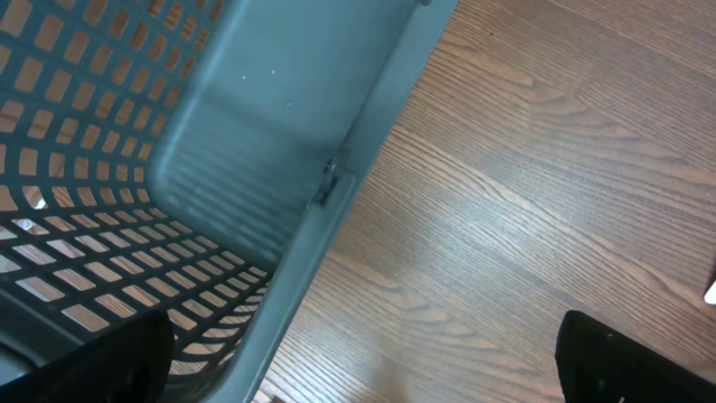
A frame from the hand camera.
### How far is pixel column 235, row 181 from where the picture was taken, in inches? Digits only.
17.8

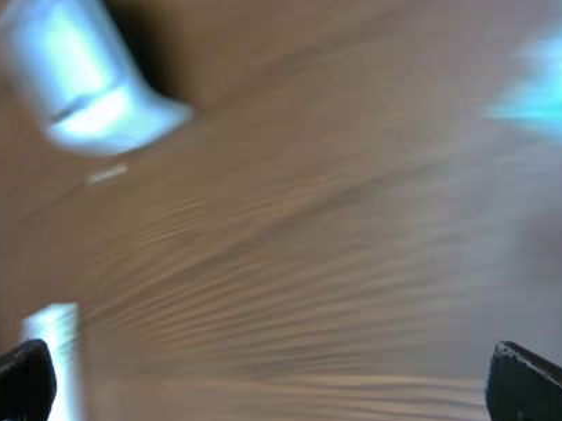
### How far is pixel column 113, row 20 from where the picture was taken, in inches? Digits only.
16.4

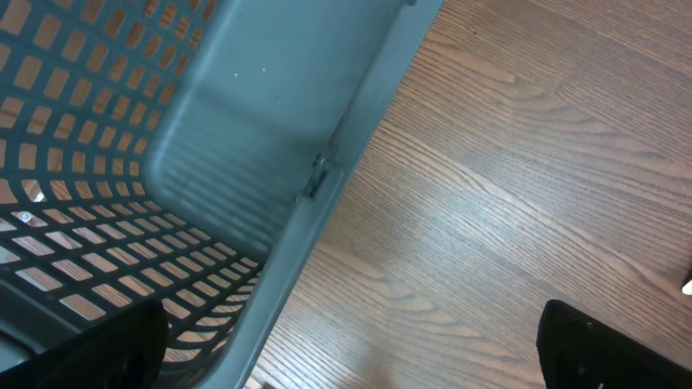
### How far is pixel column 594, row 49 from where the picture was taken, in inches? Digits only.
16.1

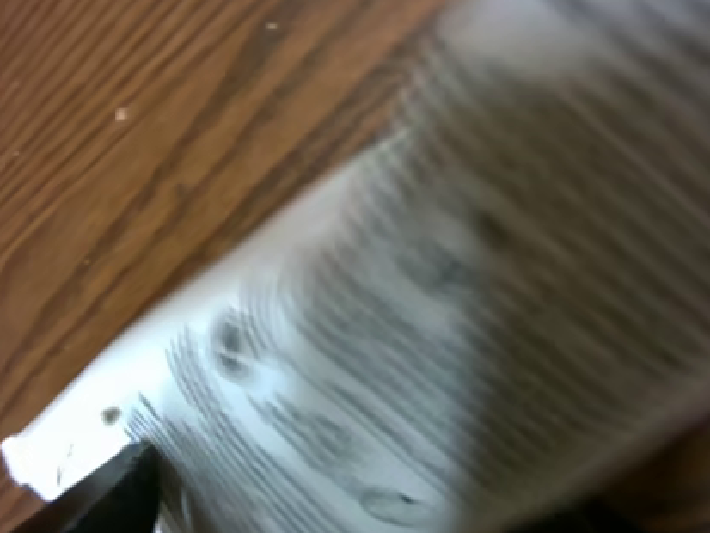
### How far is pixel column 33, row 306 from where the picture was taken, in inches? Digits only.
6.0

